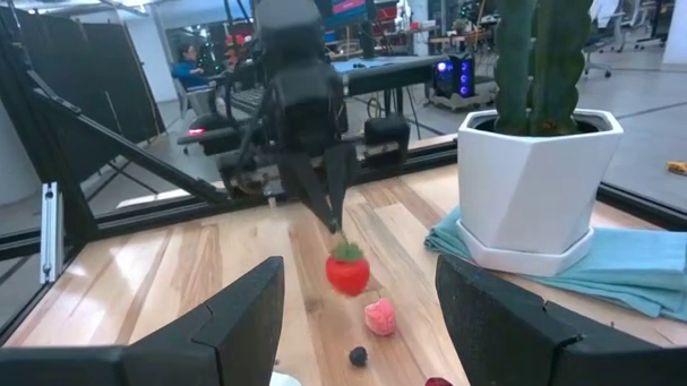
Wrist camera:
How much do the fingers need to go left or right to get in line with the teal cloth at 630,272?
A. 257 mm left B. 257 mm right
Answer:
B
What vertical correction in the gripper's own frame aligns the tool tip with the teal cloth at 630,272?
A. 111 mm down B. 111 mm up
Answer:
A
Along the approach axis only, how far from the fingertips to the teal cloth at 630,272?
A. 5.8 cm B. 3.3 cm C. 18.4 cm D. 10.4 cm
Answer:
C
